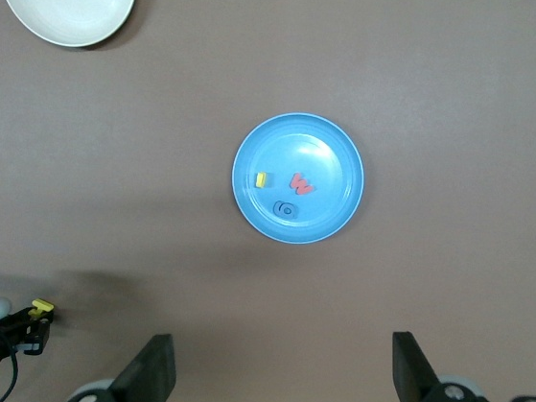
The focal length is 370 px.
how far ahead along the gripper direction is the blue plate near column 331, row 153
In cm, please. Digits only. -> 41.5
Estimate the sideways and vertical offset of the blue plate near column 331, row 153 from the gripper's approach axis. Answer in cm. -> right by 4.9; up by 8.7
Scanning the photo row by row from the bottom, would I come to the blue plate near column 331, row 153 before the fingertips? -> no
